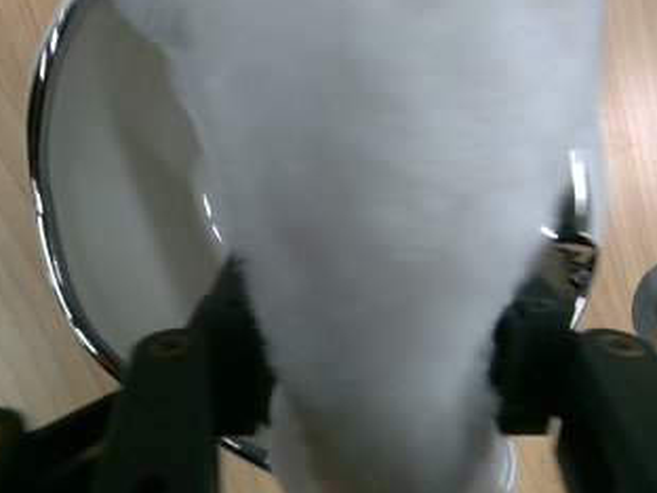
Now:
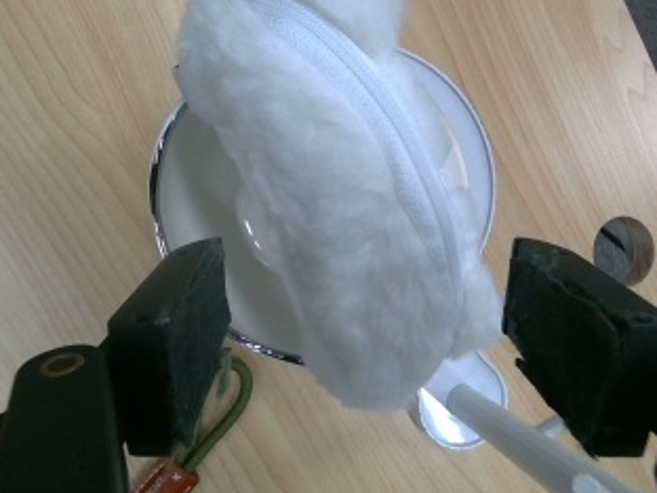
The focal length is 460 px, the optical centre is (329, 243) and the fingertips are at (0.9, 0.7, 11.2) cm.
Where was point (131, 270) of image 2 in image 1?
[7, 261]
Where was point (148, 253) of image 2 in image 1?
[34, 241]
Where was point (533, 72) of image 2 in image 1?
[609, 66]
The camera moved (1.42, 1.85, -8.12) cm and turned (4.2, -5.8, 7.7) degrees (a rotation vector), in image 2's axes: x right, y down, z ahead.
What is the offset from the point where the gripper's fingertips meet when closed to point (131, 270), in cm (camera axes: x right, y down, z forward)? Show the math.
In image 1: (7, 261)
Lens distortion: small
Without the rotation = (7, 261) rotated by (-4.2, 5.8, -7.7) degrees = (77, 331)
Parallax in y = 331 - 270 = 61 px
Pixels from centre = 331 - 243 = 88 px
Depth = (focal length · move down - pixels from centre · move ahead) / parallax = (460 · 1.85 - 88 · (-8.12)) / 61 = (851 - (-714.56)) / 61 = 1565.56 / 61 = 25.7 cm
Right of the camera = (x - centre x) · depth / focal length = (131 - 329) · 25.7 / 460 = -11.1 cm
Down from the camera = (y - centre y) · depth / focal length = (270 - 243) · 25.7 / 460 = 1.5 cm
Offset = (right, down, depth) - fingertips = (-11.1, 1.5, 25.7) - (0.9, 0.7, 11.2) = (-12.0, 0.8, 14.5) cm
Between the fingers? no
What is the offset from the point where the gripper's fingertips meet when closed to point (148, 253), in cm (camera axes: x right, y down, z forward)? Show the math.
In image 1: (34, 241)
Lens distortion: small
Without the rotation = (34, 241) rotated by (-4.2, 5.8, -7.7) degrees = (99, 308)
Parallax in y = 308 - 253 = 55 px
Pixels from centre = 308 - 243 = 65 px
Depth = (focal length · move down - pixels from centre · move ahead) / parallax = (460 · 1.85 - 65 · (-8.12)) / 55 = (851 - (-527.8)) / 55 = 1378.8 / 55 = 25.1 cm
Right of the camera = (x - centre x) · depth / focal length = (148 - 329) · 25.1 / 460 = -9.9 cm
Down from the camera = (y - centre y) · depth / focal length = (253 - 243) · 25.1 / 460 = 0.5 cm
Offset = (right, down, depth) - fingertips = (-9.9, 0.5, 25.1) - (0.9, 0.7, 11.2) = (-10.8, -0.2, 13.9) cm
Between the fingers? no
